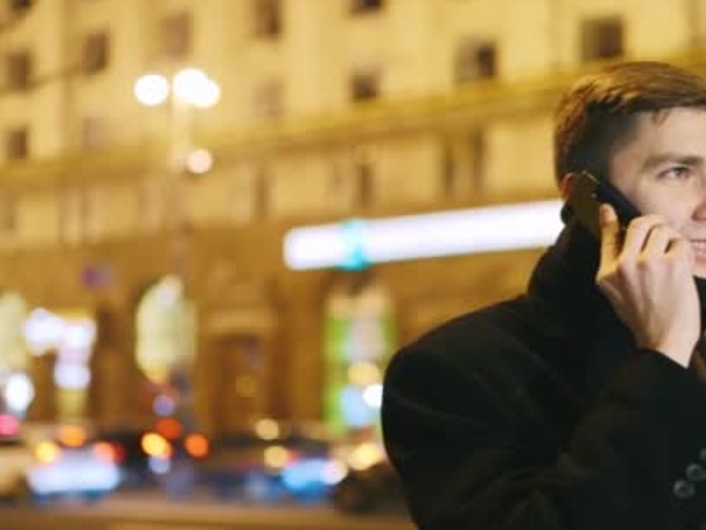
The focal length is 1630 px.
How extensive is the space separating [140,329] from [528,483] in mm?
43562

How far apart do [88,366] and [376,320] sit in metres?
11.2

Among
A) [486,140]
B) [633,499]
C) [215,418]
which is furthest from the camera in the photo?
[215,418]

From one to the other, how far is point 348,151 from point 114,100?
957cm

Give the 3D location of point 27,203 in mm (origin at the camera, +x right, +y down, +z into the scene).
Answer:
(-9469, -1778, 47629)

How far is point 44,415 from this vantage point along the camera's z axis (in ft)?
158

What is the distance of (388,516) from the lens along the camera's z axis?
79.2 ft

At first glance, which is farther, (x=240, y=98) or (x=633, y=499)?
(x=240, y=98)

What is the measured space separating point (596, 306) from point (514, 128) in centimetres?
3343

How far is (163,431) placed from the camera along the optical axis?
112 ft

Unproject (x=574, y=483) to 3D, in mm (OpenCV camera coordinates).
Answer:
(274, 270, 2014)

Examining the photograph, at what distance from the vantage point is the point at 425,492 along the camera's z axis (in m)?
2.24

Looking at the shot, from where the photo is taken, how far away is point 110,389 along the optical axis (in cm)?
4583

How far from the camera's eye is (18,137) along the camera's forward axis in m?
48.7

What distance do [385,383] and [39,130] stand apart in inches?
1828

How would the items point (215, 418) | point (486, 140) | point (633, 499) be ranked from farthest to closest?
point (215, 418) > point (486, 140) > point (633, 499)

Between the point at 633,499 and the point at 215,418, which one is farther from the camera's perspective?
the point at 215,418

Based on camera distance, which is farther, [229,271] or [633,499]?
[229,271]

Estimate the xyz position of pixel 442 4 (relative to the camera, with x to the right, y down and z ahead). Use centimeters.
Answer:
(209, -605, 3786)

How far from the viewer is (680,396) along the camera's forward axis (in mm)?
2040

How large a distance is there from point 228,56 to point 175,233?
4.78m

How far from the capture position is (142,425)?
114ft

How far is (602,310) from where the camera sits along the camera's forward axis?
222 cm
